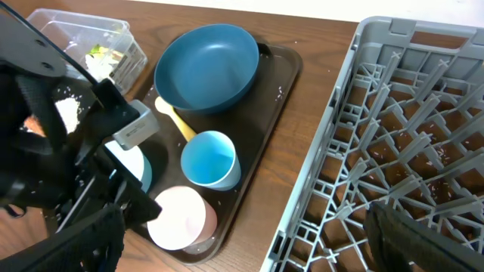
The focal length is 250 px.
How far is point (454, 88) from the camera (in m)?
0.367
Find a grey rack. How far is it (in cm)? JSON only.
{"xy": [398, 139], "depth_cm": 35.3}
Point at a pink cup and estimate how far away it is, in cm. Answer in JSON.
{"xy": [184, 226], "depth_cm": 29.9}
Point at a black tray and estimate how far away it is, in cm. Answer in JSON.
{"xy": [246, 122], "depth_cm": 43.5}
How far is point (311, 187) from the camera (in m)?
0.330
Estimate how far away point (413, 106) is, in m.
0.370
